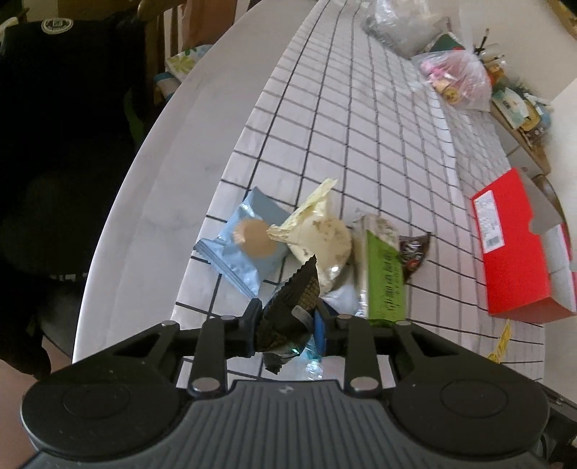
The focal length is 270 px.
does the surface at (493, 256) sit closer to the lens than the surface at (192, 35) does
(Y/N)
Answer: Y
How far is the surface at (493, 256) from the surface at (221, 157)?
Answer: 0.39 meters
So how far away from us is the surface at (241, 178) in this picture?
Answer: 0.24 meters
Compute the depth of the surface at (104, 261) in camera coordinates.
Answer: 0.17 meters
